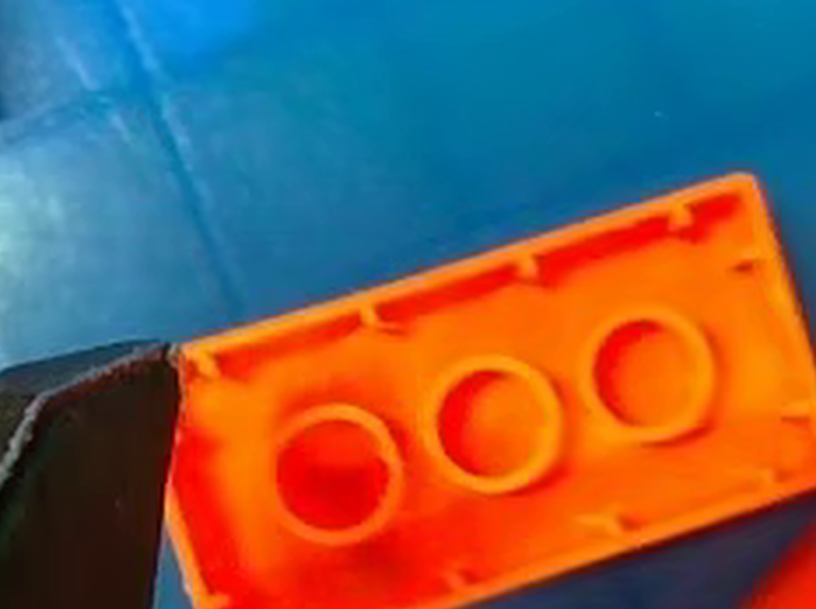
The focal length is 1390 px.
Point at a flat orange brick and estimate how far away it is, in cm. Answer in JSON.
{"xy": [513, 428], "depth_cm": 12.9}
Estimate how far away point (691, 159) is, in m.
0.142
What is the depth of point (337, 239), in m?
0.137
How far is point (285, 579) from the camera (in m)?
0.126
